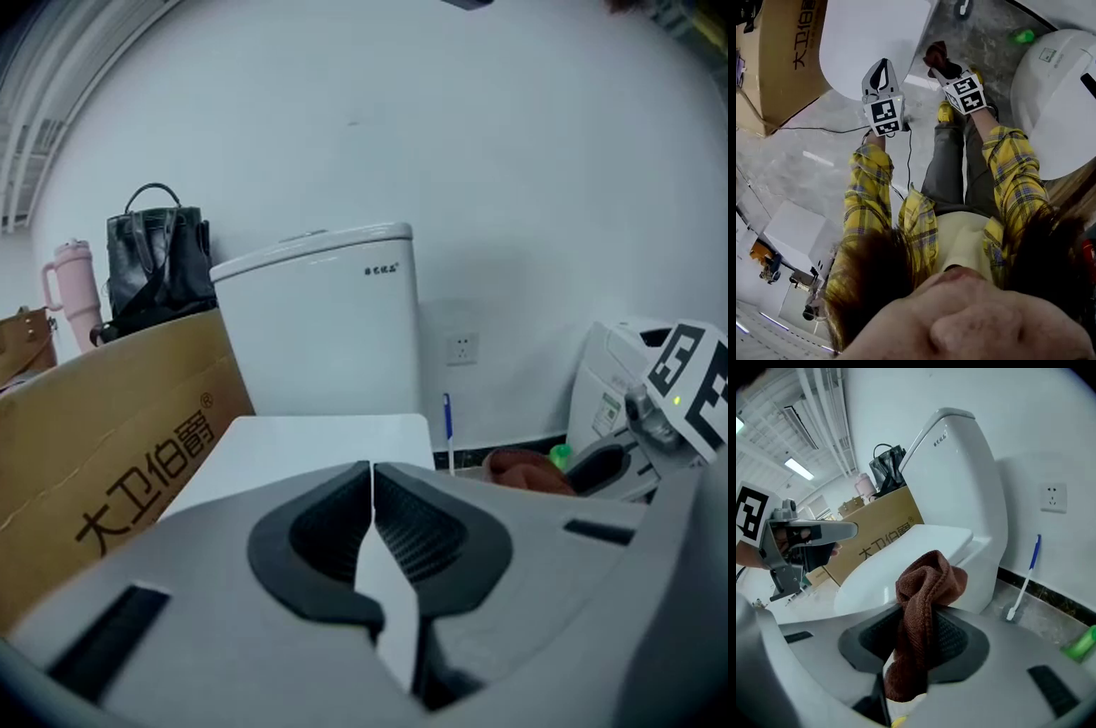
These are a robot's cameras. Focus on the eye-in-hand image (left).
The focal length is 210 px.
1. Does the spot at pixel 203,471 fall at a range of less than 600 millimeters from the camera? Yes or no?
Yes
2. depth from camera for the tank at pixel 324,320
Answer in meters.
~0.333 meters
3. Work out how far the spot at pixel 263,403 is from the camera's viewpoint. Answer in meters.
~0.415 meters
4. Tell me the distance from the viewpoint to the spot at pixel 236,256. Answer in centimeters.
~51.5 centimeters
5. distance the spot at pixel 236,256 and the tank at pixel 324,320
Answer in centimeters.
~41.5 centimeters
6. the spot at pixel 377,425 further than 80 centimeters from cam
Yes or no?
No
